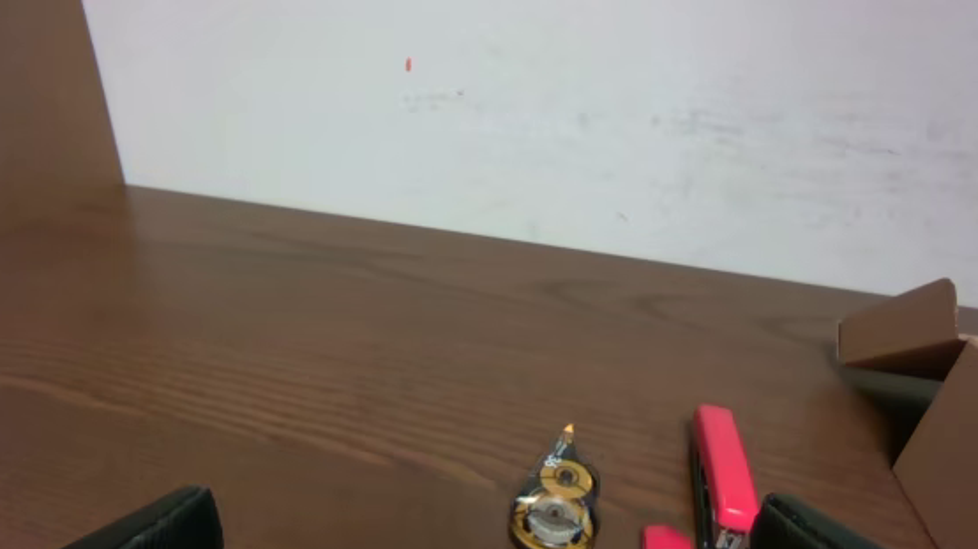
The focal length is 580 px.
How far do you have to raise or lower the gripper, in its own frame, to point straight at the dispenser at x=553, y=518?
14.9 centimetres down
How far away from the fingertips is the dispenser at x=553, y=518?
21.3 centimetres
